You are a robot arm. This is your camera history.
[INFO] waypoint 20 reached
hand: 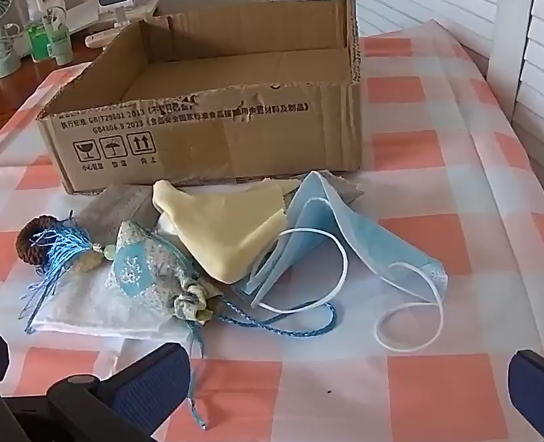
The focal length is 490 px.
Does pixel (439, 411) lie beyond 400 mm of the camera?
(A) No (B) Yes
(A) No
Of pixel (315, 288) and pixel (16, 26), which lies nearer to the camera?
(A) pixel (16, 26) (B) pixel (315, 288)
(B) pixel (315, 288)
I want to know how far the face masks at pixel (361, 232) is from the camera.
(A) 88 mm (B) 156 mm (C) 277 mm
(C) 277 mm
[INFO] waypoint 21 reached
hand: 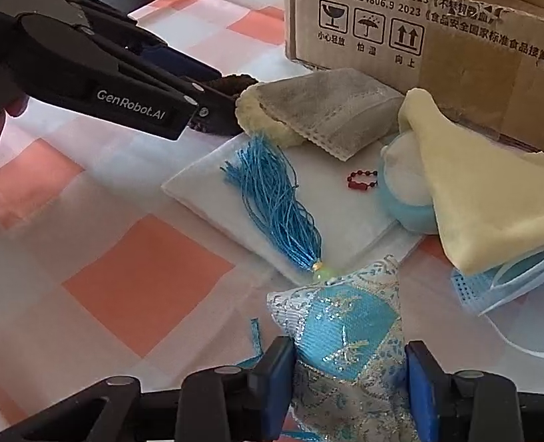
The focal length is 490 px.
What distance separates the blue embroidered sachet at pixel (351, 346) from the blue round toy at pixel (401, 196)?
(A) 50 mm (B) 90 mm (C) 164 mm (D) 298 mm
(B) 90 mm
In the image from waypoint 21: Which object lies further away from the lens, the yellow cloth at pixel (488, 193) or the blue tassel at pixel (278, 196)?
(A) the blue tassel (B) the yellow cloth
(A) the blue tassel
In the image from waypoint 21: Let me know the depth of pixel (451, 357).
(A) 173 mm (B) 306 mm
(A) 173 mm
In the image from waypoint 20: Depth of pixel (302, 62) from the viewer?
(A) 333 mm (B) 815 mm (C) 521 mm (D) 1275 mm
(C) 521 mm
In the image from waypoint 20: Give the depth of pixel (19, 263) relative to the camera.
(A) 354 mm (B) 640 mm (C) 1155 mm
(A) 354 mm
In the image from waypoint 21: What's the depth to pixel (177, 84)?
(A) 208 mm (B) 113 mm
(A) 208 mm
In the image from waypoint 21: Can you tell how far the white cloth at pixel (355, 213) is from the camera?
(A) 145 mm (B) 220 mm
(B) 220 mm
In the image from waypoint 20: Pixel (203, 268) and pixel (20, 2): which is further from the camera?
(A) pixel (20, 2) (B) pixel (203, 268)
(A) pixel (20, 2)
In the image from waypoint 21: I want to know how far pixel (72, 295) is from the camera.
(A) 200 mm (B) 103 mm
(A) 200 mm
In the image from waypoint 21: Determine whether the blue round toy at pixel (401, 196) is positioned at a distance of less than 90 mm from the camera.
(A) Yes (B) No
(B) No
